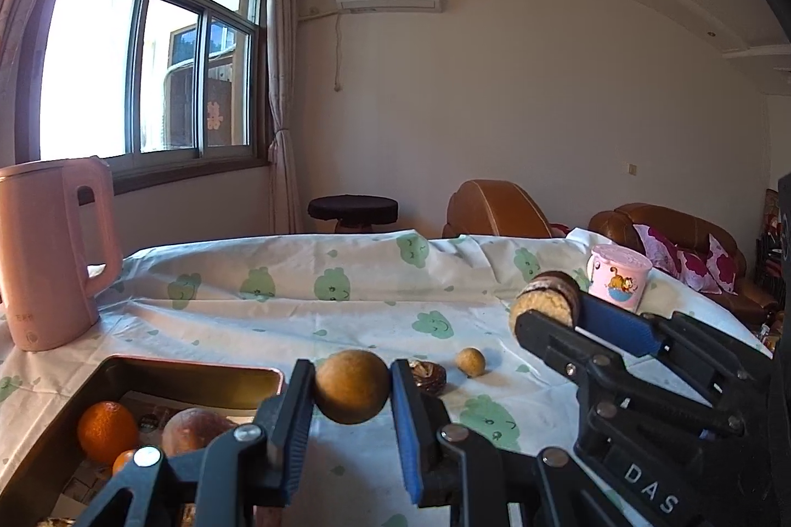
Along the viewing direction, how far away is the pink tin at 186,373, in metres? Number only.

0.214

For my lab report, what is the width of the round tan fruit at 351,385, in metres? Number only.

0.024

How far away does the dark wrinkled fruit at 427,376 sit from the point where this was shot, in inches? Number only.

9.8

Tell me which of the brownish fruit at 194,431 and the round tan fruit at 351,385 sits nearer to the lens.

round tan fruit

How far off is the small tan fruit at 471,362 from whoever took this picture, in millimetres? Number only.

269

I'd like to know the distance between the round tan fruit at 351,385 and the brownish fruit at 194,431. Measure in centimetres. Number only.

11.4

